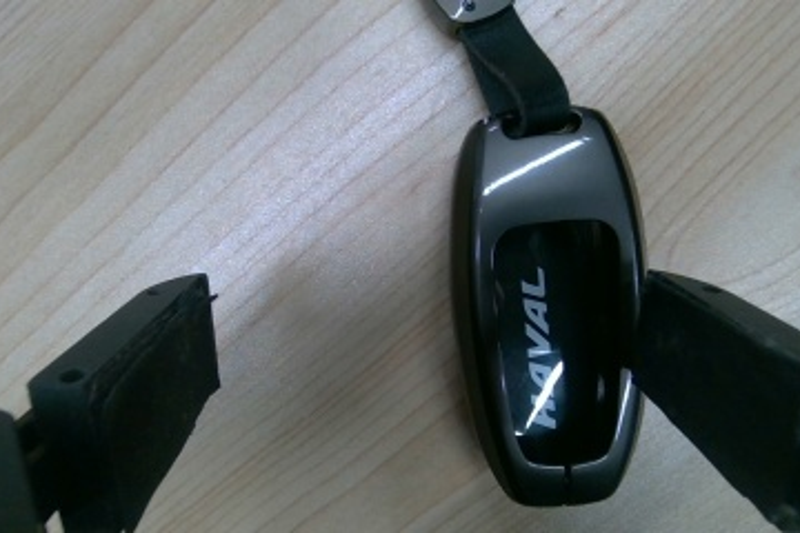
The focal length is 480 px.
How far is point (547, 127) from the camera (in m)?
0.098
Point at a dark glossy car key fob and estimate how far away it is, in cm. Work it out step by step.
Pixel: (547, 267)
Endpoints: (548, 134), (548, 505)
Size in pixels = 505 - 134 = 371 px
Actual size ~ 8.2 cm
Distance from the camera = focal length * actual size / size in pixels = 480 * 8.2 / 371 = 10.6 cm
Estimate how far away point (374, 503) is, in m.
0.127
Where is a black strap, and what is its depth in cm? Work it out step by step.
Pixel: (518, 76)
Endpoints: (483, 88), (549, 62)
Size in pixels = sqrt((549 - 483)**2 + (88 - 62)**2) = 71 px
Actual size ~ 1.5 cm
Distance from the camera = focal length * actual size / size in pixels = 480 * 1.5 / 71 = 10.1 cm
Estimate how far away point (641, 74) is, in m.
0.111
